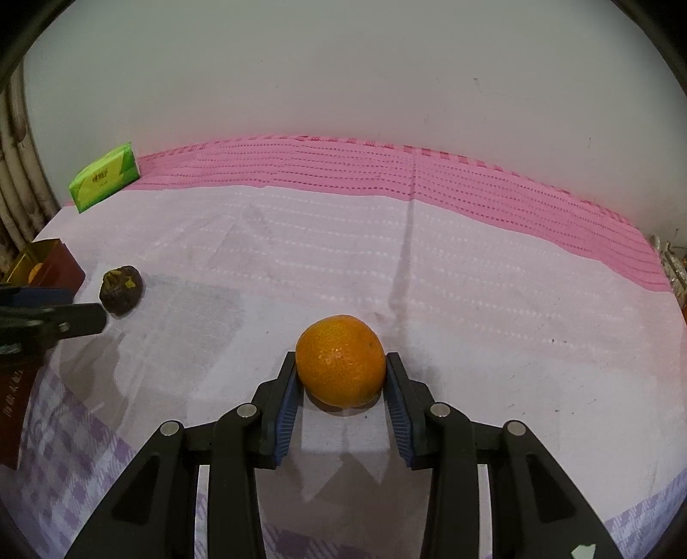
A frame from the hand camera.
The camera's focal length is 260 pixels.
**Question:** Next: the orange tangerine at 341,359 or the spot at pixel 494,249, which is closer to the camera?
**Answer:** the orange tangerine at 341,359

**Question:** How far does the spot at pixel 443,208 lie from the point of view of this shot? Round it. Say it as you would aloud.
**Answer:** twenty-two centimetres

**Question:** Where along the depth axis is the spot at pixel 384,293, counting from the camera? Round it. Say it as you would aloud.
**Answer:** fifteen centimetres

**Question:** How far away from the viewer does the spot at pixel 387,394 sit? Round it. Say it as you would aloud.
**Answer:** eleven centimetres

